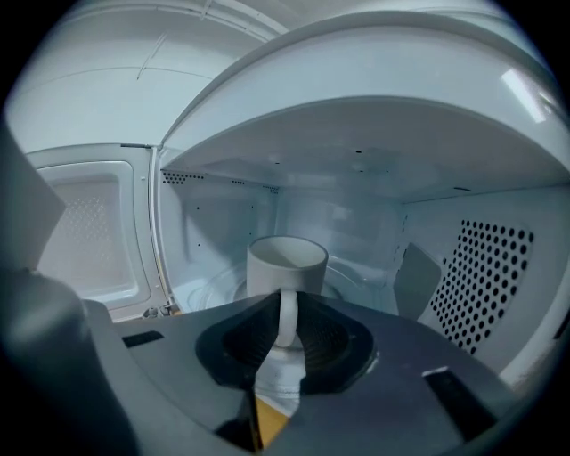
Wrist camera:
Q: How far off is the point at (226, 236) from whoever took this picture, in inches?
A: 9.9
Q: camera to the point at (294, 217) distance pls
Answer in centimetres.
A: 35.1
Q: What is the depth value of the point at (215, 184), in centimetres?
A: 19.9
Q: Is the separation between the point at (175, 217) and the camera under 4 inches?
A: no
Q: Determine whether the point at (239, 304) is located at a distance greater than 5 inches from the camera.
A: no
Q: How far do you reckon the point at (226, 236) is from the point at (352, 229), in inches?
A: 10.3
